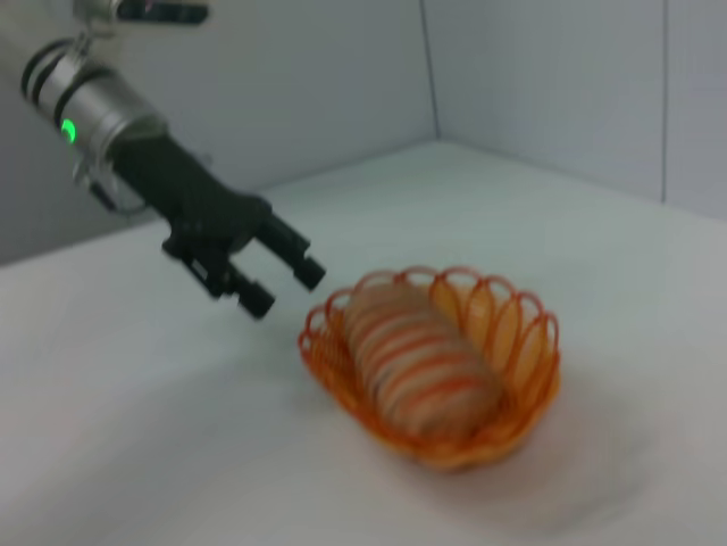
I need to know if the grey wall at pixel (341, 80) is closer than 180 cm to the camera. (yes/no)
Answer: yes
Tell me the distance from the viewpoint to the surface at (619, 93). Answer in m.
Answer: ~0.650 m
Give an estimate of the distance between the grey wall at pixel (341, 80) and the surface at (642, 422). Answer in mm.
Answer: ~654 mm
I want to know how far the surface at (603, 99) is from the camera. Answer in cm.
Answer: ~67.0 cm
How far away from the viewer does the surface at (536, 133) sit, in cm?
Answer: ~78.2 cm
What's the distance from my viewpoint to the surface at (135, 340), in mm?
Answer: ~554 mm
